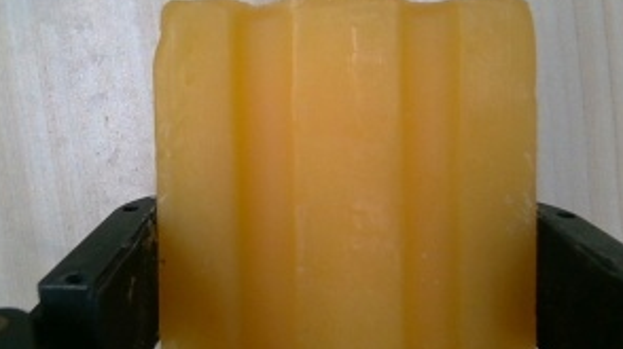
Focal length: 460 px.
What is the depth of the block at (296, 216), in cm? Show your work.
Real size: about 6.3 cm
Edges: (159, 216), (535, 216)
Size in pixels = 535 - 159 = 376 px
Distance from the camera = focal length * real size / size in pixels = 460 * 6.3 / 376 = 7.7 cm
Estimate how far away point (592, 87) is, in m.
0.17
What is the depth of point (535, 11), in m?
0.17
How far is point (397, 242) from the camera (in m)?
0.07
